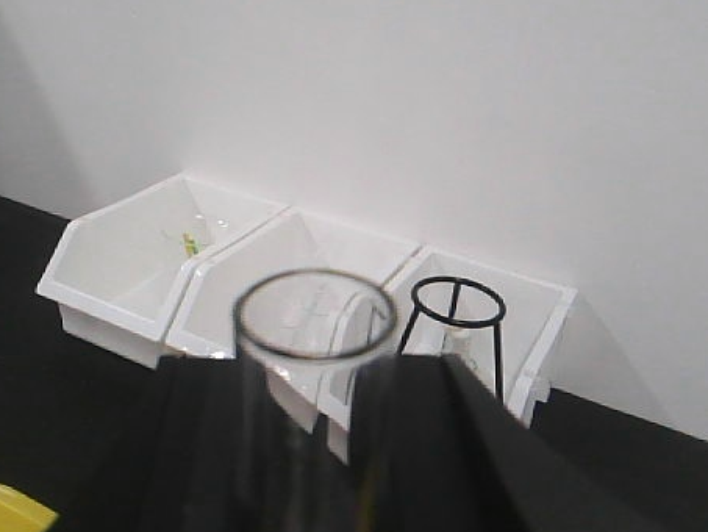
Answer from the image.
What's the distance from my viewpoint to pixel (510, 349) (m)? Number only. 0.740
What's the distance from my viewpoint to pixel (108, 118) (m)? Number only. 0.943
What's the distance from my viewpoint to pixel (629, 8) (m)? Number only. 0.657
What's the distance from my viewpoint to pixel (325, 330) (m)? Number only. 0.106
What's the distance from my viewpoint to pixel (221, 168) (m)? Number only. 0.898
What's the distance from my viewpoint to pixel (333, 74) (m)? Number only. 0.789
